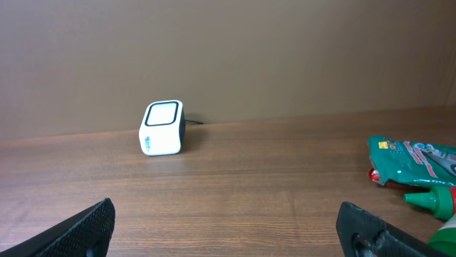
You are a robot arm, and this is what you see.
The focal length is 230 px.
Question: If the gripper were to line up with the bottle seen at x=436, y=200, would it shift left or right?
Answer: right

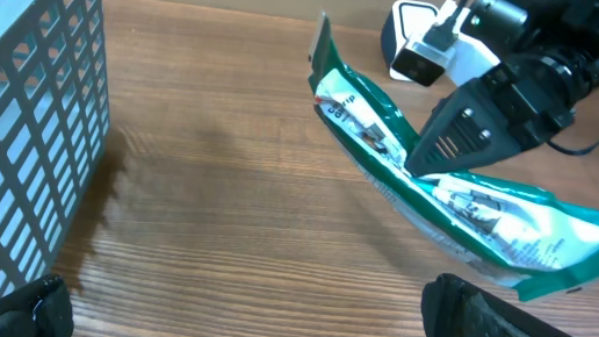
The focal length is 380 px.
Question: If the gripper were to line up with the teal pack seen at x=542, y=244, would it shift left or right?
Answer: right

